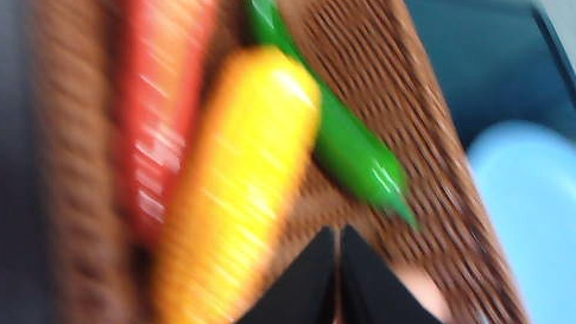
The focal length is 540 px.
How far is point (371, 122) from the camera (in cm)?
31.9
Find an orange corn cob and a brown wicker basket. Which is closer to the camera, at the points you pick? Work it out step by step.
Orange corn cob: pixel (251, 154), depth ≈ 23.3 cm
Brown wicker basket: pixel (346, 14), depth ≈ 34.2 cm
Compare the depths: 23.3 < 34.2
Answer: orange corn cob
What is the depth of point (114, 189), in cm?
22.2
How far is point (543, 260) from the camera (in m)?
0.39
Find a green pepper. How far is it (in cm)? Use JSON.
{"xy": [350, 152], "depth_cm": 28.4}
